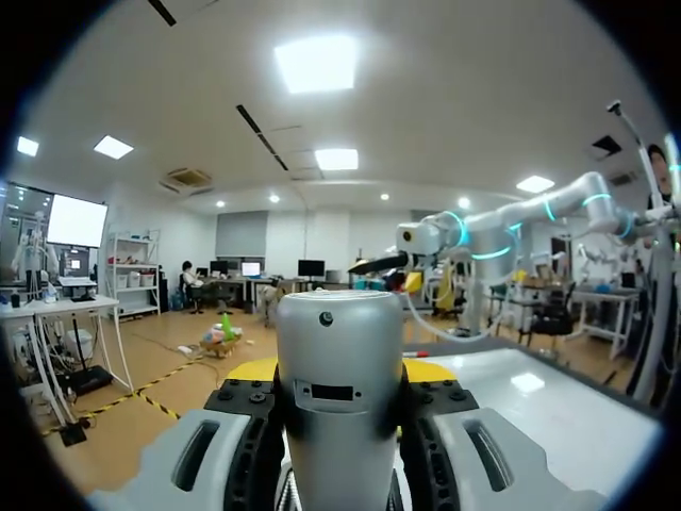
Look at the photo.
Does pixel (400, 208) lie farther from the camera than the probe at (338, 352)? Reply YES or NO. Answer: YES.
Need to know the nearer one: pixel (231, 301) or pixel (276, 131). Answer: Pixel (276, 131).
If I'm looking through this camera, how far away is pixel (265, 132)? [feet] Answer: 7.4ft.
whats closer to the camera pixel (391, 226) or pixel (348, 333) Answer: Pixel (348, 333).
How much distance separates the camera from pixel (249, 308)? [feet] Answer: 15.2ft.
